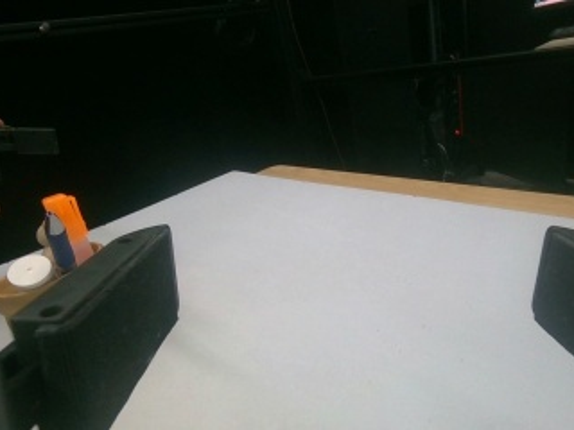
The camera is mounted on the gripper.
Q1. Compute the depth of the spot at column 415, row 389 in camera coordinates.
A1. It's about 8.5 inches away.

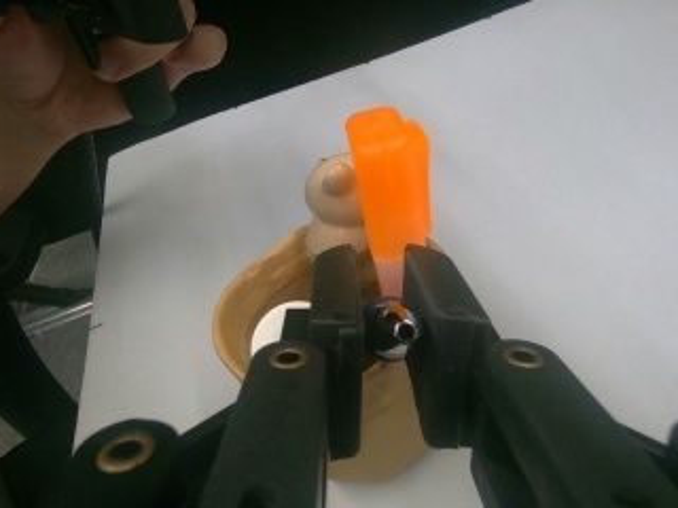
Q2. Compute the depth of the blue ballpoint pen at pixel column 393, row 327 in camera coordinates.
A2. It's about 3.3 inches away.

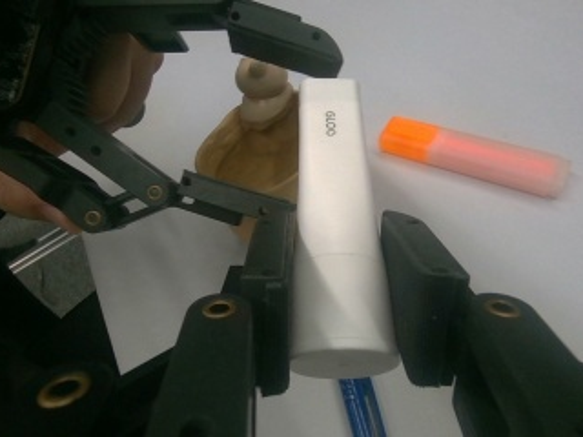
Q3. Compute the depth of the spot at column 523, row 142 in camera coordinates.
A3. It's about 10.2 inches away.

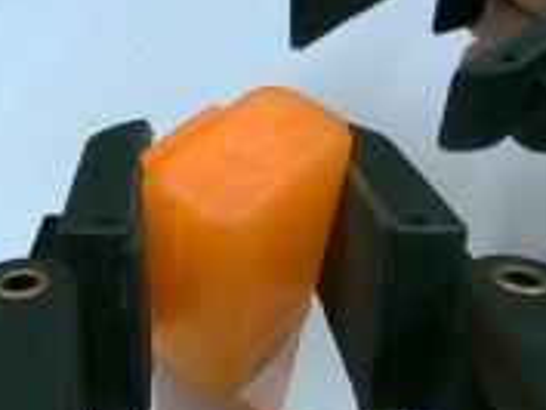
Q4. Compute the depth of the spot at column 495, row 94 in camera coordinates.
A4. It's about 5.9 inches away.

